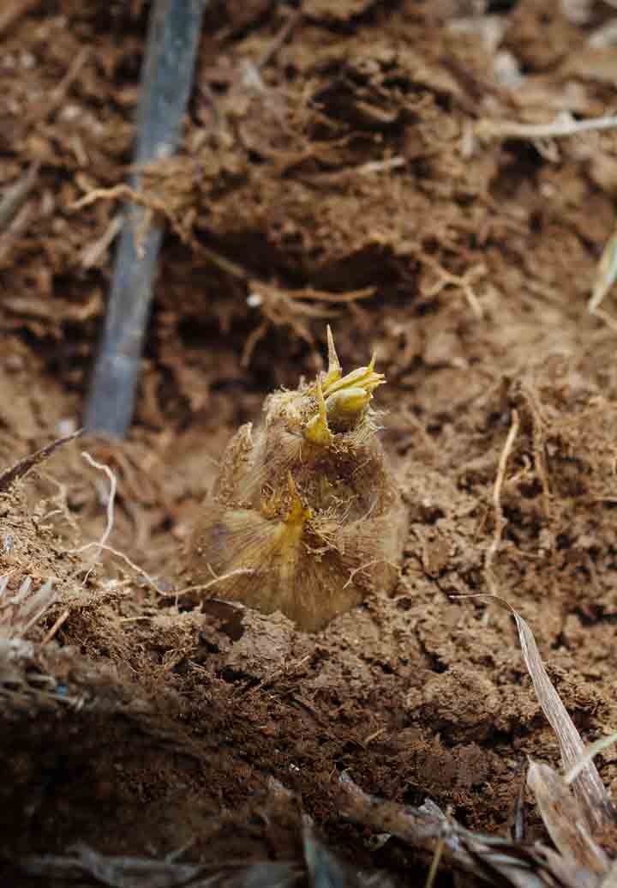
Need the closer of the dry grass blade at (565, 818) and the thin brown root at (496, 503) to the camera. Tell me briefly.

The dry grass blade is closer.

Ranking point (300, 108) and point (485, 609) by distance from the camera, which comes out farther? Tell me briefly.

Point (300, 108) is further.

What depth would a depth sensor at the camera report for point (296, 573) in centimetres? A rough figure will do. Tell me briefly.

37 cm or so.

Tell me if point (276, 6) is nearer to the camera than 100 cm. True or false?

true

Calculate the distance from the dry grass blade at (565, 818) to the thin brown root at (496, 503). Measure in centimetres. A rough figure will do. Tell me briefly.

Estimated: 11 cm.

